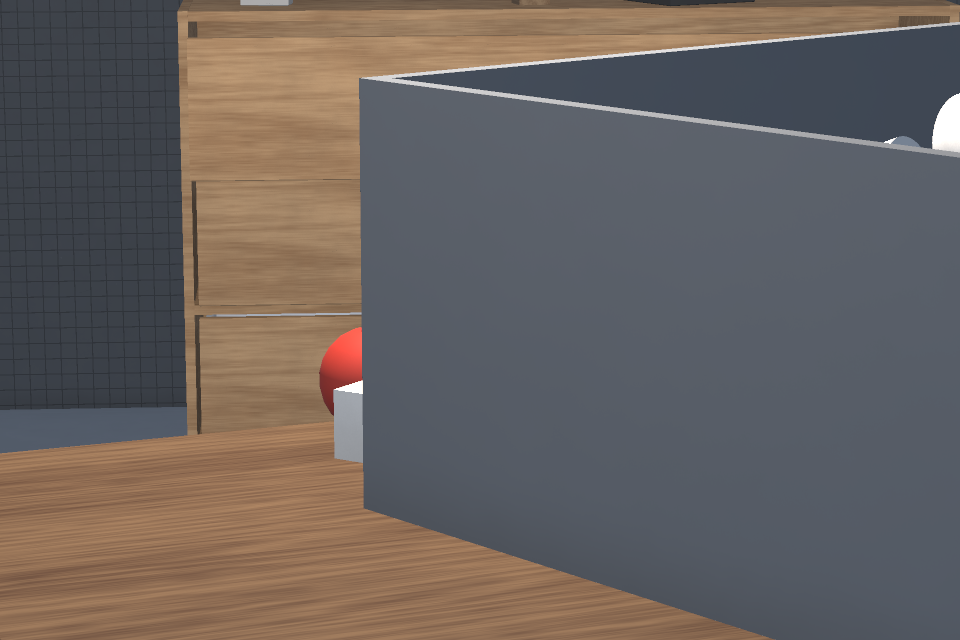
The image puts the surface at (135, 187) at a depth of 4.56 meters.
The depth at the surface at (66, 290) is 4.59 meters.
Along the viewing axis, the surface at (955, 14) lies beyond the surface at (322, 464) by 1.47 meters.
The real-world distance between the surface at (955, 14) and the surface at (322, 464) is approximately 1.64 meters.
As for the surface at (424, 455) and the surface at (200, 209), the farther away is the surface at (200, 209).
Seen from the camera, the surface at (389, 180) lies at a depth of 1.35 meters.
